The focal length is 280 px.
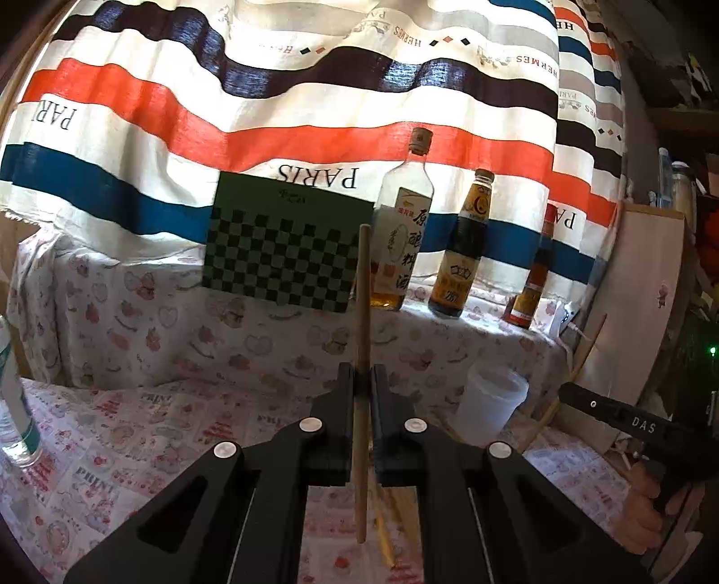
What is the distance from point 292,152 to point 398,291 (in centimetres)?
24.9

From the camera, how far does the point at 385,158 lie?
14.02 inches

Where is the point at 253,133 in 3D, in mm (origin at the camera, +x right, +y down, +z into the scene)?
(-140, -222, 301)

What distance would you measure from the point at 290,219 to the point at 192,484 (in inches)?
10.20

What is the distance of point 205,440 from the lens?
9.26 inches

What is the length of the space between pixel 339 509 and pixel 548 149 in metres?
0.556

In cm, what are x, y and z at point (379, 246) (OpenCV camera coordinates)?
(2.7, -6.8, 34.3)

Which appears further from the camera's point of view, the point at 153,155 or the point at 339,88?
the point at 339,88

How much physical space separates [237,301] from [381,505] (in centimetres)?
27.6

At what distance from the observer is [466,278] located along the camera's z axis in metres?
0.401

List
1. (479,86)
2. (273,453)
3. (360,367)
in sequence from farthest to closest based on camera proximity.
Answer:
(479,86) > (360,367) > (273,453)

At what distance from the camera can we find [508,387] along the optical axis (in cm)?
36.0

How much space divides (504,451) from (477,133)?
0.452 meters

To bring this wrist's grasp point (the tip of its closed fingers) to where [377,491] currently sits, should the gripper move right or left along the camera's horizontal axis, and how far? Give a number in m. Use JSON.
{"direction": "right", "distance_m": 0.021}

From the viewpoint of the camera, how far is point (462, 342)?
39.6 cm

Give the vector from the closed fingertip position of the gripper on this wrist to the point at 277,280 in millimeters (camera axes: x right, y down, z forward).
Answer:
(-87, -56, 162)

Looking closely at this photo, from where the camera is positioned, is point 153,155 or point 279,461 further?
point 153,155

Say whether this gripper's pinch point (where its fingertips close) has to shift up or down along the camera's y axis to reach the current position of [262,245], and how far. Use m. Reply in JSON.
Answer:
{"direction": "up", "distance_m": 0.092}

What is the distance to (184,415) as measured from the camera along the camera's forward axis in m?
0.255

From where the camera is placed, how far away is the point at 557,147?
1.272 feet

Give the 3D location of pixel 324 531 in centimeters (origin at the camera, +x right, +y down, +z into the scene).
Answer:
(-2.9, 20.0, 17.6)

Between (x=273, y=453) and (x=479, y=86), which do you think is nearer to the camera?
(x=273, y=453)

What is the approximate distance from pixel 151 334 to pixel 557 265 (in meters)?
0.694

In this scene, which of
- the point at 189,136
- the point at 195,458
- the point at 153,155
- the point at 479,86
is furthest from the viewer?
the point at 479,86

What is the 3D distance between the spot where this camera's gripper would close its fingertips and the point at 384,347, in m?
0.242

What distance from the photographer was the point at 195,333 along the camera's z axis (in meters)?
0.303

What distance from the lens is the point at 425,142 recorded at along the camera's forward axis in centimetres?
31.8
